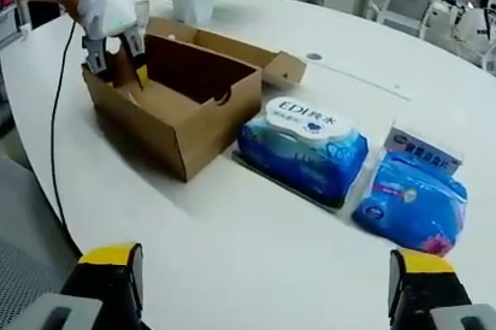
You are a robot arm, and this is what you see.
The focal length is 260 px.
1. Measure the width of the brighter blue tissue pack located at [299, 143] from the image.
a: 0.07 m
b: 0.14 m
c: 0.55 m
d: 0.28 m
b
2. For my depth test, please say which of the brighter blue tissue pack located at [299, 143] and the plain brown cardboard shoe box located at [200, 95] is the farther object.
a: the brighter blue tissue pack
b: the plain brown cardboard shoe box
b
